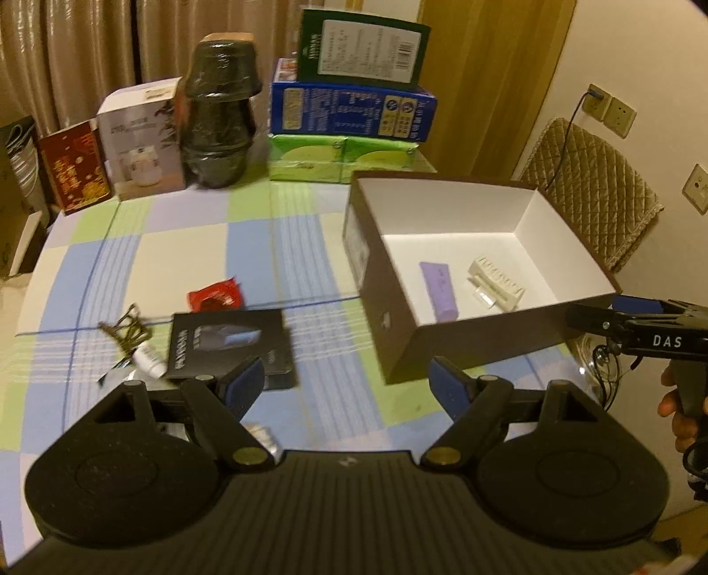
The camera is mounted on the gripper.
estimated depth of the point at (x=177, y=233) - 17.9 inches
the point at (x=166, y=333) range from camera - 13.7 inches
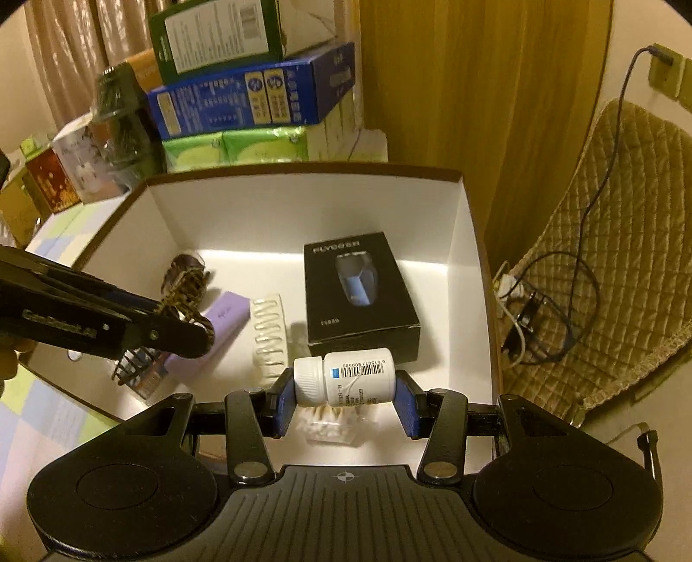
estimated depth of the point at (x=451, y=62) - 17.4 inches
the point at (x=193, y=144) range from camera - 16.5 inches
